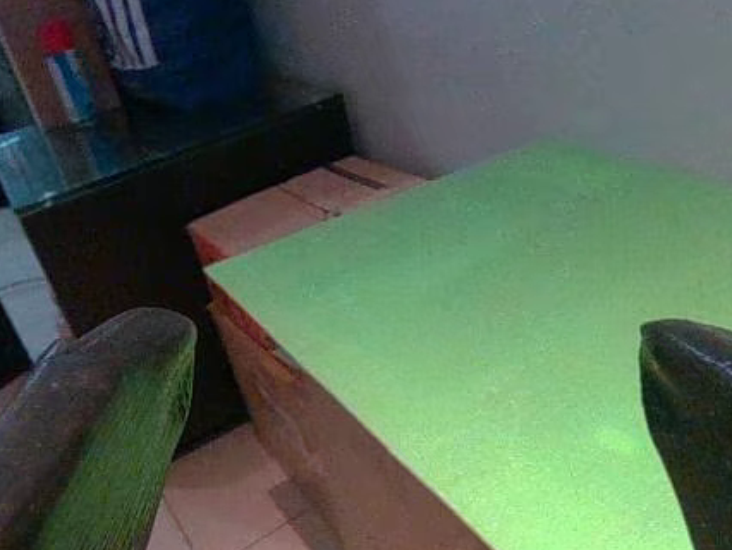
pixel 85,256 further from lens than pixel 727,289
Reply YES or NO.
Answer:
YES.
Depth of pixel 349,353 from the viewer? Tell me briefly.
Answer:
50.4 cm or so.
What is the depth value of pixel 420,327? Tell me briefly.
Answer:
About 52.2 cm from the camera.
